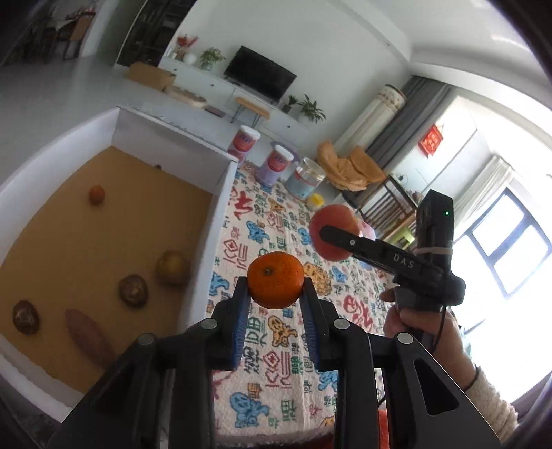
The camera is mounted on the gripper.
Along the camera's viewing axis, the spot at (x=222, y=82) is 2251 mm out.
From the look of it, the box at (x=193, y=241) is 355 mm from the camera.
The scene depth at the mandarin at (x=275, y=279) is 106 mm.
From the viewpoint of this photo, the spot at (x=443, y=198) is 192 mm away.
